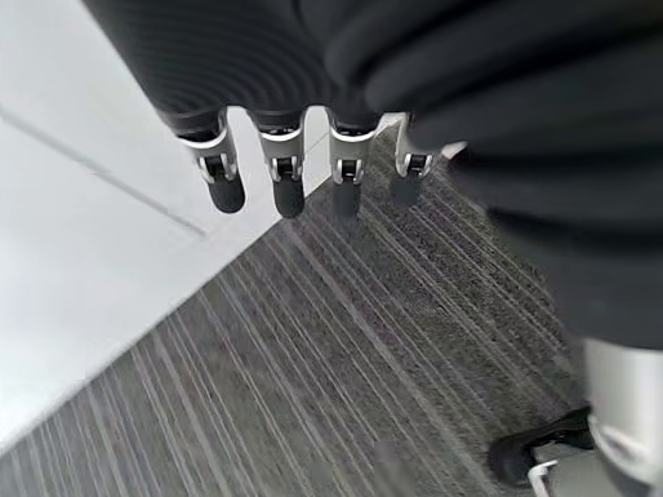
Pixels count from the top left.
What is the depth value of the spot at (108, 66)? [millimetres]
Depth: 403 mm.
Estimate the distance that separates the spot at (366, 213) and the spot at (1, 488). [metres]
About 0.886 m apart.
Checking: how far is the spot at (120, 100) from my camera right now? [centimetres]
It's roughly 43.3 cm from the lens.
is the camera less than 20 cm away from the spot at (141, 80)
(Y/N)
Y
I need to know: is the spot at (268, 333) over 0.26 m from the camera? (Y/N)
Y
